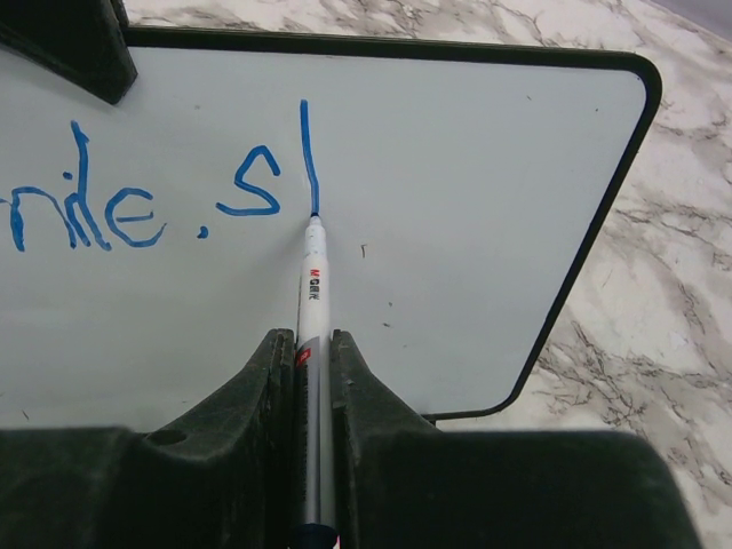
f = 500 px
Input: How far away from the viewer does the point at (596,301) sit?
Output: 38.3 cm
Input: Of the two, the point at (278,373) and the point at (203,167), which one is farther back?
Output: The point at (203,167)
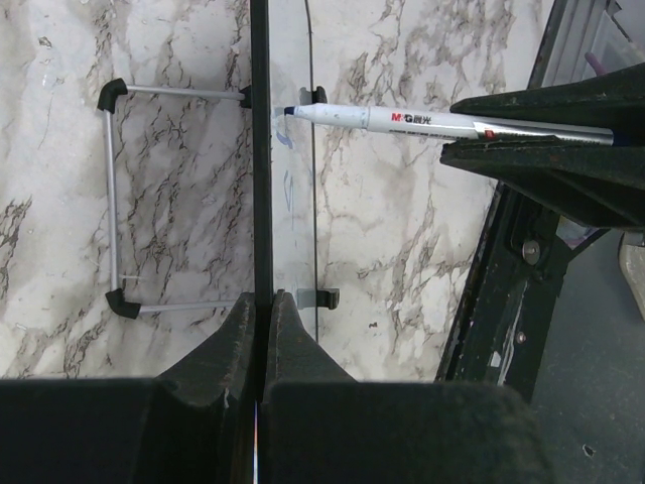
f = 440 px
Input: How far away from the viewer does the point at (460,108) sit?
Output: 17.6 cm
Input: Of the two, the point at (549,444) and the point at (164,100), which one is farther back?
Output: The point at (549,444)
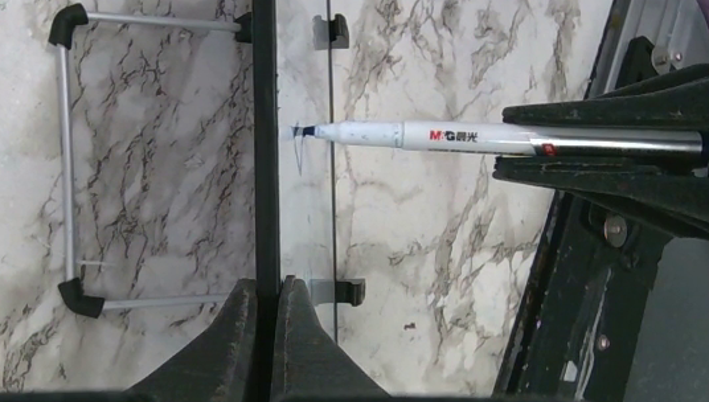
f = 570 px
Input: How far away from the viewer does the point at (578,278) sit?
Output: 49.0 cm
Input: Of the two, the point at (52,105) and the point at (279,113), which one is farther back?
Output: The point at (52,105)
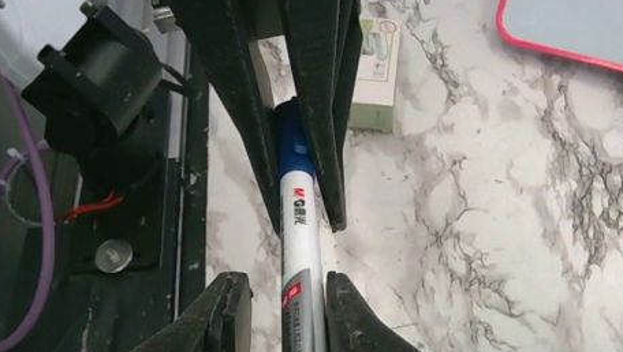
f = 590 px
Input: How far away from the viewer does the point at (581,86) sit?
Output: 54.7 cm
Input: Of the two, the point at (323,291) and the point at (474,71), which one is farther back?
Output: The point at (474,71)
